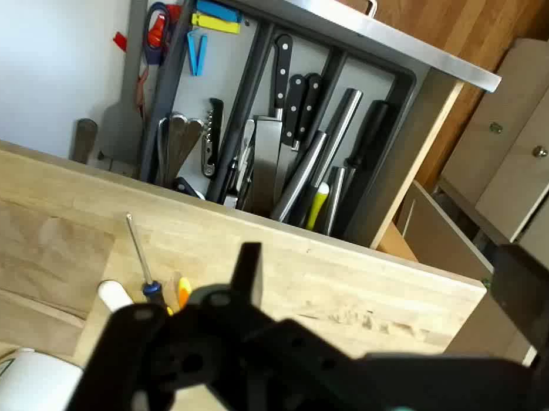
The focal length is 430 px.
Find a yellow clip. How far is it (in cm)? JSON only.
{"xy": [204, 21], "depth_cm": 55.6}
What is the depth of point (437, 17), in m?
1.284
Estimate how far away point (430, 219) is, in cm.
129.3
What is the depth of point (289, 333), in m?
0.094
